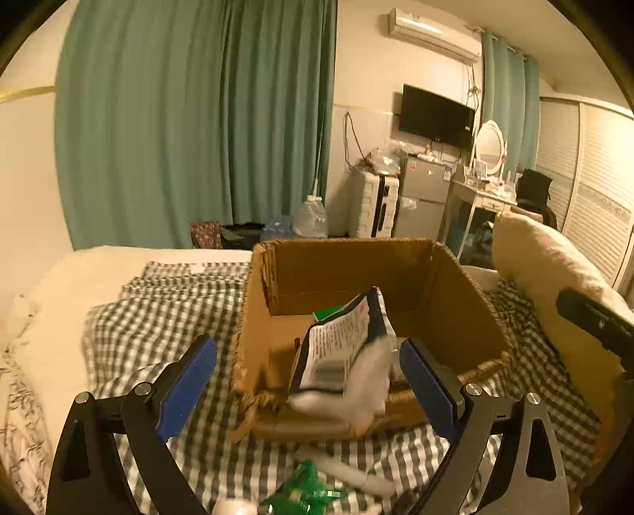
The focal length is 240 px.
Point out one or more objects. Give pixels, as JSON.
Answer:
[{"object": "printed packet", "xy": [341, 353]}]

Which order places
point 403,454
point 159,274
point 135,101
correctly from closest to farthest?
point 403,454 → point 159,274 → point 135,101

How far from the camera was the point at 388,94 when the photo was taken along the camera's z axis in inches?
60.44

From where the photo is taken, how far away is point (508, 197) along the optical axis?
149.6 centimetres

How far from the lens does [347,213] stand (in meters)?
2.089

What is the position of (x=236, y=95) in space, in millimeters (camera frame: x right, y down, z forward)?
(-594, -1461, 1584)

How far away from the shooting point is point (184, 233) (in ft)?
4.419

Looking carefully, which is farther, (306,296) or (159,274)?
(159,274)

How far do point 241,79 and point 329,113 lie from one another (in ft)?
2.678

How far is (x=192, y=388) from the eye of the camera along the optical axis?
83 millimetres

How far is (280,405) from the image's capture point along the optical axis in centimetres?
15.9

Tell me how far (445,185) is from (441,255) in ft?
5.322

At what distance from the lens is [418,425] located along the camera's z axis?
0.820 ft

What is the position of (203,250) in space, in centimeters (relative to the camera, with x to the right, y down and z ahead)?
(-26.1, -5.3, 57.2)

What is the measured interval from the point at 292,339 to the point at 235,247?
1.565 m

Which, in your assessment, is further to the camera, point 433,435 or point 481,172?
point 481,172

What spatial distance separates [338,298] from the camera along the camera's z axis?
15.28 inches

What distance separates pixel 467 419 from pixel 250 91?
225.6cm
